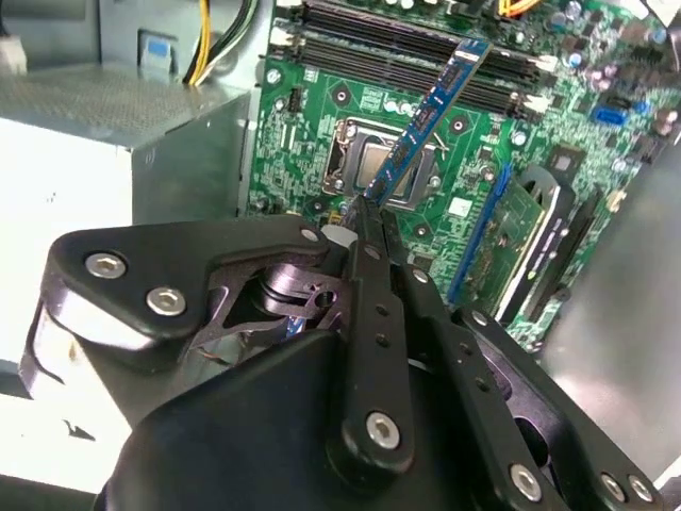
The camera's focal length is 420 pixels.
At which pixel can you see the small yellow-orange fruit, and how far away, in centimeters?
Not found

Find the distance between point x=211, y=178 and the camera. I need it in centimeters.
23.5cm

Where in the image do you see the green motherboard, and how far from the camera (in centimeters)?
x=310, y=138, 27.4cm

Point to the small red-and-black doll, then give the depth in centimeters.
Small red-and-black doll not found

